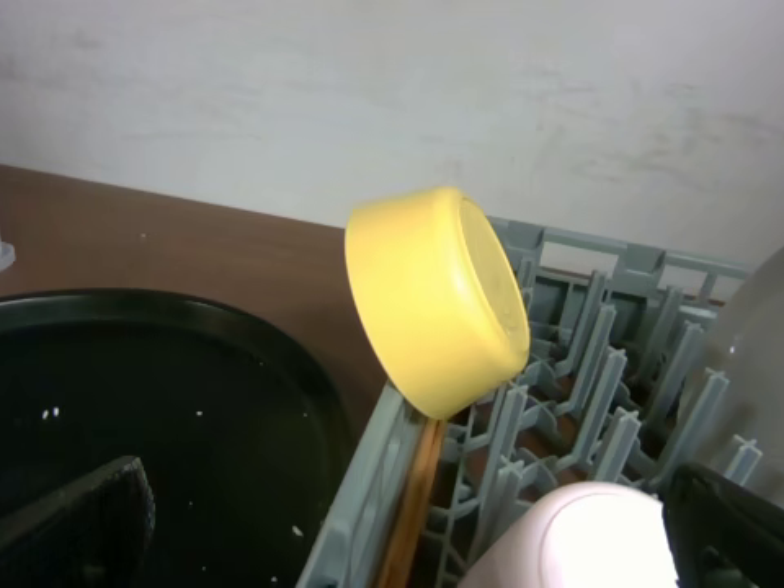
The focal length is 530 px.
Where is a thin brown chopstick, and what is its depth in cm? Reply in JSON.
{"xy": [412, 489], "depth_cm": 27.1}
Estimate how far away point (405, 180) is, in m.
0.611
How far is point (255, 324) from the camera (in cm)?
40.8
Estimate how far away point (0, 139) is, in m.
0.700
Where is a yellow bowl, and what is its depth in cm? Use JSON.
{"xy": [438, 302], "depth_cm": 20.3}
